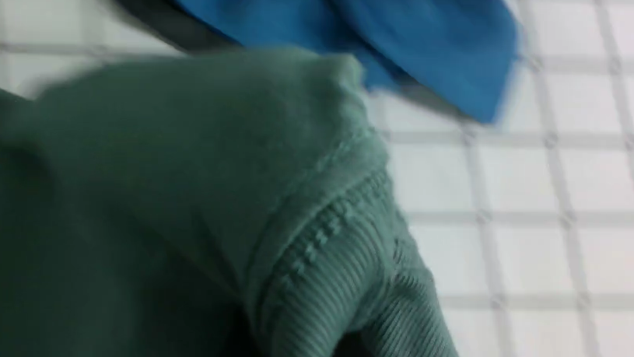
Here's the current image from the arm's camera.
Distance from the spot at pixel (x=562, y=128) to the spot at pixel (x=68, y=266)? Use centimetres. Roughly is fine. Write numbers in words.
twenty-six centimetres
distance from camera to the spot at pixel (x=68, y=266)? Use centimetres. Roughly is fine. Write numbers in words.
twenty-eight centimetres
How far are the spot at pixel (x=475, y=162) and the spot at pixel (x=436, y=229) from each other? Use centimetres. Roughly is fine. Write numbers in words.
four centimetres
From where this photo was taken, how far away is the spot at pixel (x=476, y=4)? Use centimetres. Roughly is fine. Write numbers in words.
thirty-six centimetres
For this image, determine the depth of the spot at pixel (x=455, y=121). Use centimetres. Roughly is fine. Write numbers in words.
thirty-six centimetres
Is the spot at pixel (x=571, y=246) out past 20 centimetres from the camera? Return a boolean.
true
